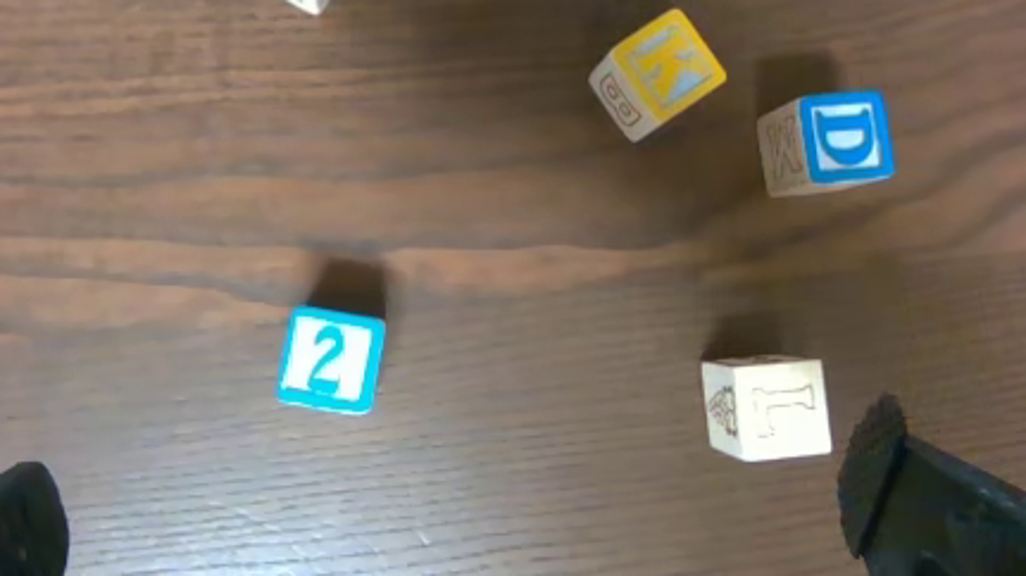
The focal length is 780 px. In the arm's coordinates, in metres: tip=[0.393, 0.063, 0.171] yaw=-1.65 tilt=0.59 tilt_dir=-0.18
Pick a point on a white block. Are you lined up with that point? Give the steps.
White block: at (767, 410)
Spot straight below the gripper: (406, 412)
Gap right in the image ≈ 0.117 m
Gap up in the image ≈ 0.003 m
Image right, in the arm's axes = (cos(yaw), sin(yaw)) = (cos(-1.65), sin(-1.65)) = (-0.079, -0.997)
Image up, in the arm's axes = (-sin(yaw), cos(yaw)) = (0.997, -0.079)
Move = gap right × image right + gap up × image up = 0.117 × (-0.079, -0.997) + 0.003 × (0.997, -0.079) = (-0.006, -0.117) m
New position = tip + move = (0.393, 0.063) + (-0.006, -0.117) = (0.387, -0.054) m
Length of the move = √((-0.006)² + (-0.117)²) = 0.117 m
Lined up (within 0.02 m)? 0.117 ≥ 0.02, so no
